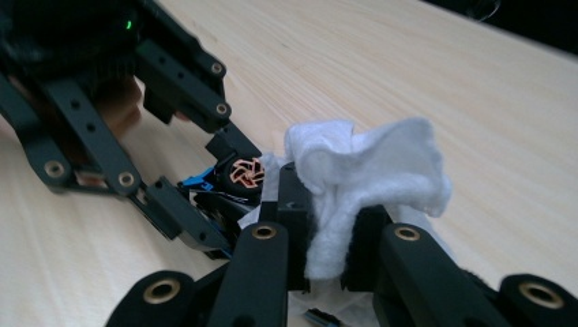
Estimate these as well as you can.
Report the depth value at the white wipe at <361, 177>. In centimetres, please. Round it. 8 centimetres
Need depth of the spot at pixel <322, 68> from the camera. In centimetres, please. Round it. 30 centimetres
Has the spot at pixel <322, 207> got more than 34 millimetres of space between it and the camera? Yes
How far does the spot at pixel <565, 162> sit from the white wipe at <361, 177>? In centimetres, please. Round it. 24 centimetres
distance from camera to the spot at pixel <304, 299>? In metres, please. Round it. 0.08 metres
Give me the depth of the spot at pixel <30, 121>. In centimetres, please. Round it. 10 centimetres
